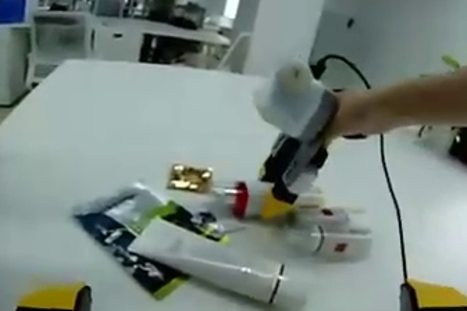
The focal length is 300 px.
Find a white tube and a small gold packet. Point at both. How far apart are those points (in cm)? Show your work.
White tube: pixel (218, 264), depth ≈ 27.8 cm
Small gold packet: pixel (185, 178), depth ≈ 43.9 cm
Gap in the image plane ≈ 9.7 cm
Depth gap = 43.9 - 27.8 = 16.1 cm
Straight-line distance = √(gap in the image plane² + depth gap²) = √(9.7² + 16.1²) = 18.8 cm
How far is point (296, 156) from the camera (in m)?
0.34
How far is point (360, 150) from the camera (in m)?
0.73
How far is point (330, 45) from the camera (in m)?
3.61
